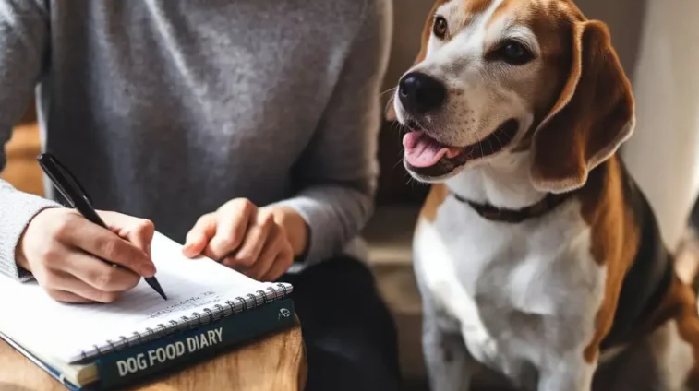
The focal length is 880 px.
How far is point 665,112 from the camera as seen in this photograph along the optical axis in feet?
5.35

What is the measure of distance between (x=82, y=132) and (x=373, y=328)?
48cm

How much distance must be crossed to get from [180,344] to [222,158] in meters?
0.49

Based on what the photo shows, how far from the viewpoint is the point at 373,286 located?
45.6 inches

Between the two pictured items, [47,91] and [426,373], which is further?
[426,373]

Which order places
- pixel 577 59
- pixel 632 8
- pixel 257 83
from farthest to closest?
1. pixel 632 8
2. pixel 257 83
3. pixel 577 59

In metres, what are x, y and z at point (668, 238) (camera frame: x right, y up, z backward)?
(0.58, -0.08, -1.62)

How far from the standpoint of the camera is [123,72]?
44.0 inches

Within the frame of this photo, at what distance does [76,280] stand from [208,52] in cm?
46

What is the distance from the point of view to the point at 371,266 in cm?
127

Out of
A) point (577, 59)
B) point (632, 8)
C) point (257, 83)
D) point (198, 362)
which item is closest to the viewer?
point (198, 362)

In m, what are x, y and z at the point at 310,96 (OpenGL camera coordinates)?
(-0.05, 0.13, -1.18)

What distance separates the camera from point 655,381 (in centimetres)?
122

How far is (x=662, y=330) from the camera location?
1198mm

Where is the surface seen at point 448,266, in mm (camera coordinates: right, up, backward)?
(120, -86, -1072)

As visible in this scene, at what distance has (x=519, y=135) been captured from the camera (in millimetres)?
914

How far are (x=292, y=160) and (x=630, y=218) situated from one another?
45cm

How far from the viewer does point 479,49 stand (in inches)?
34.8

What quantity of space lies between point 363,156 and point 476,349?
0.31 m

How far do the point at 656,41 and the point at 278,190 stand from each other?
0.86 metres

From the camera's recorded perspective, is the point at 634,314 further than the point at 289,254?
Yes

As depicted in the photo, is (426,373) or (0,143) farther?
(426,373)

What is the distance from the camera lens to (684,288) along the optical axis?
1223mm
